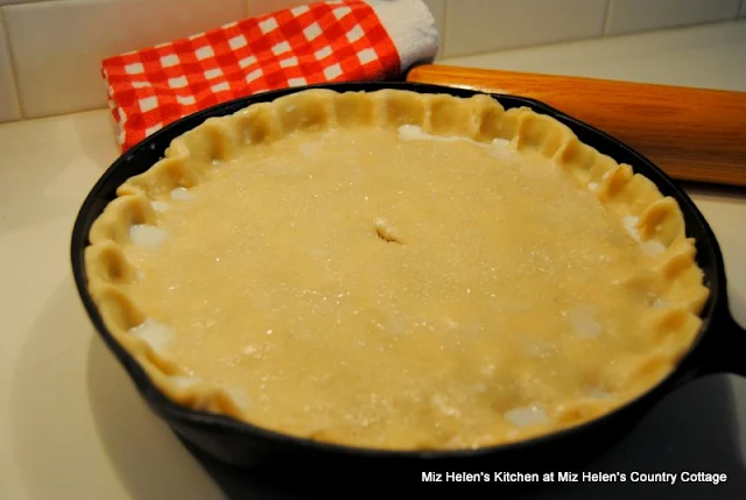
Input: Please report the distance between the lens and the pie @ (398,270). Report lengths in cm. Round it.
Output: 51 cm
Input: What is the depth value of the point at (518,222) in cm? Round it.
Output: 54 cm
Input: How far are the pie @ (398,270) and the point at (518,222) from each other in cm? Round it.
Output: 7 cm
